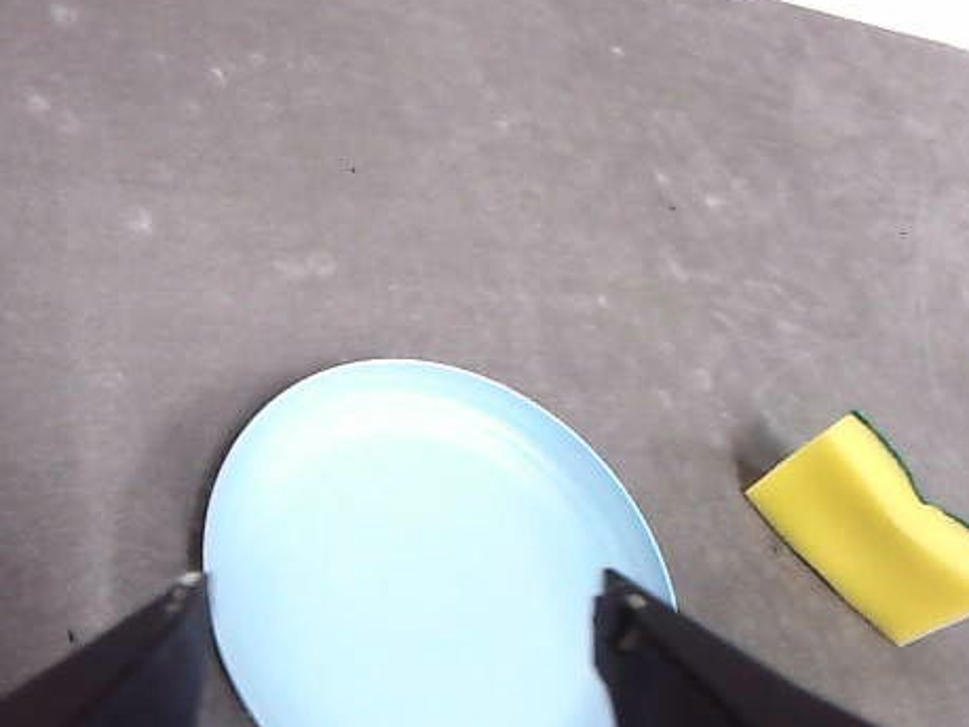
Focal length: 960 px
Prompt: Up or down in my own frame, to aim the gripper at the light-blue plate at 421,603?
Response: down

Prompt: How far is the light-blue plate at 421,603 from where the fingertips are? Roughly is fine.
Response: 259 mm

